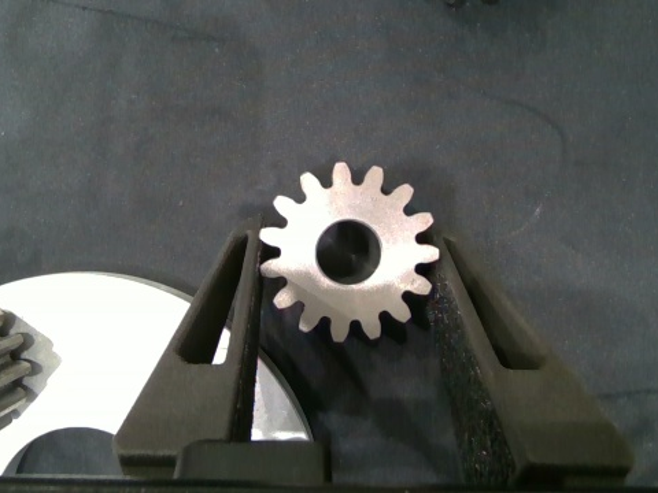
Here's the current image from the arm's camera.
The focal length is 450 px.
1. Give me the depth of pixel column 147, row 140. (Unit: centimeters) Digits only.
12.5
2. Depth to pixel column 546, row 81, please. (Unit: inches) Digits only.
5.1
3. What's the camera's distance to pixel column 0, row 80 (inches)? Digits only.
4.8
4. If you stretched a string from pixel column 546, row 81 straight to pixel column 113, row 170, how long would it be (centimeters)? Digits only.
12.7
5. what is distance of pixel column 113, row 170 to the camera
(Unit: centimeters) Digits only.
12.5
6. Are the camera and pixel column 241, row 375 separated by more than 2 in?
Yes.
